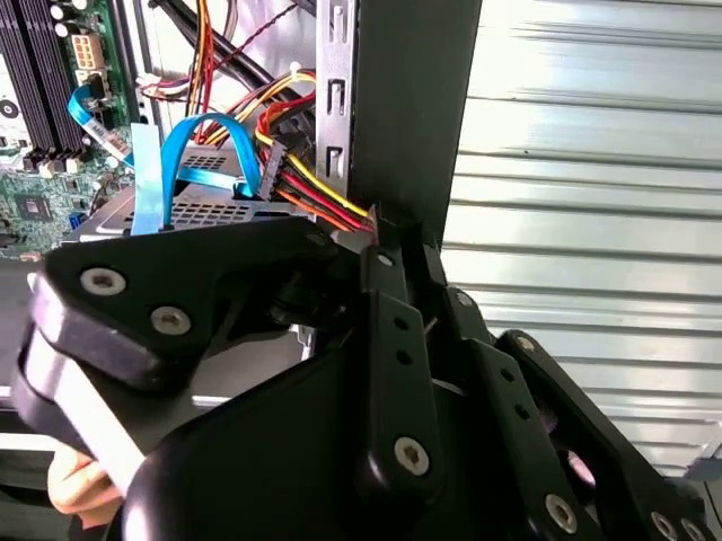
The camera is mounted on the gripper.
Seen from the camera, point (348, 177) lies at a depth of 160 mm.
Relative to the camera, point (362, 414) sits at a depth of 72 mm.
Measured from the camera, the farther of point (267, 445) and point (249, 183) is point (249, 183).
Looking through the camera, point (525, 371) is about 114 mm away.
